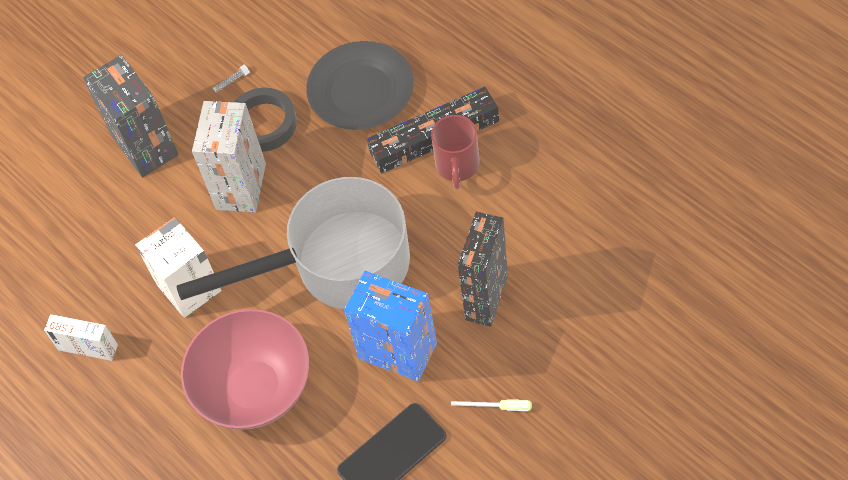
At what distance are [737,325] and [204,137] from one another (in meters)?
0.800

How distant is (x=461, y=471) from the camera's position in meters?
1.988

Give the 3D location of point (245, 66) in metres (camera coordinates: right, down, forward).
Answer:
(-0.284, -0.276, 2.333)

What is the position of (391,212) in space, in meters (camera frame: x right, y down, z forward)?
(-0.048, -0.040, 2.151)

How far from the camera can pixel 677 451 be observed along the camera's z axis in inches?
77.81

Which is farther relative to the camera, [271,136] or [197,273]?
[271,136]

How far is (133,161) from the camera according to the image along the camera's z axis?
2.236 meters

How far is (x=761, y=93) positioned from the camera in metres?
2.245

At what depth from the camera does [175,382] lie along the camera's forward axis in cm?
209.0

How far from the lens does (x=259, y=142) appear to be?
225.0 cm

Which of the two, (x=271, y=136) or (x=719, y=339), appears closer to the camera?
(x=719, y=339)

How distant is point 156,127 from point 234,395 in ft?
1.411

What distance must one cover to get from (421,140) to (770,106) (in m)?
0.535

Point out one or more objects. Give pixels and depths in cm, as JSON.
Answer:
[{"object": "mug", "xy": [455, 148], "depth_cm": 223.8}]

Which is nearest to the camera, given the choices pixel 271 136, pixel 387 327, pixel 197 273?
pixel 387 327

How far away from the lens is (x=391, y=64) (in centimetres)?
231.6

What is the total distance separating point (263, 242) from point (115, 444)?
0.369 m

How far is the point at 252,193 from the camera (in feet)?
7.178
